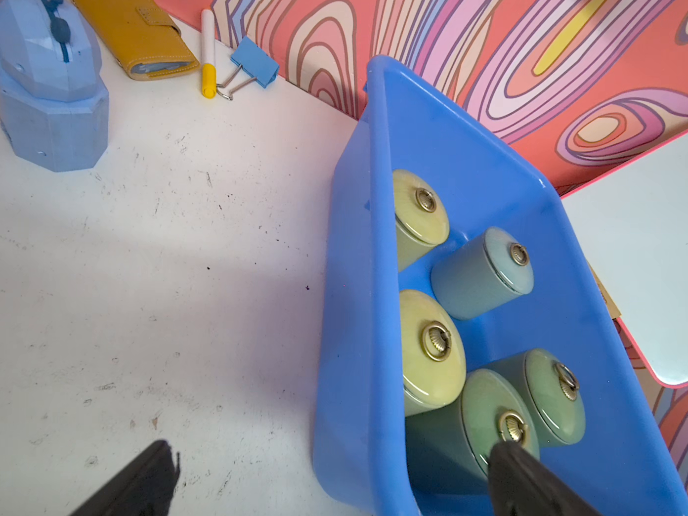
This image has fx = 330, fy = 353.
Query: If this photo were printed on thin paper and viewed from the back against a light, which side would the marker at (208, 72) be on, right or left?
[A] left
[B] right
Result: [B] right
Query: If a zoomed-in crop is centered on the yellow wallet at (139, 33) and I want it on the blue binder clip at (251, 60) instead, which way do I slide the crop, right or left?
[A] right
[B] left
Result: [A] right
Query: Which way does the blue binder clip at (251, 60) slide in the picture if it's pulled away from the yellow wallet at (139, 33), left or right?
[A] right
[B] left
Result: [A] right
